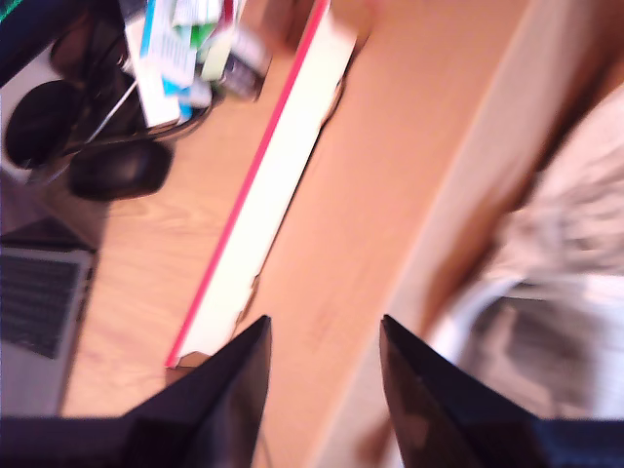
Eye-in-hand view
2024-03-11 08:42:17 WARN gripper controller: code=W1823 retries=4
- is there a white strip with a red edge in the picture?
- yes, there is
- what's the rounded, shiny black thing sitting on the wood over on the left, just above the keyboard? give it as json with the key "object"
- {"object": "computer mouse"}
- Need depth of the point at x=516, y=332 from the camera.
- Roughly 26.7 cm
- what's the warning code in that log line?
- it's W1823
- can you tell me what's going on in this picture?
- a dark two-fingered gripper is held over a wooden surface, with a computer mouse, part of a laptop and some clutter on the left and blurry pale shapes on the right.
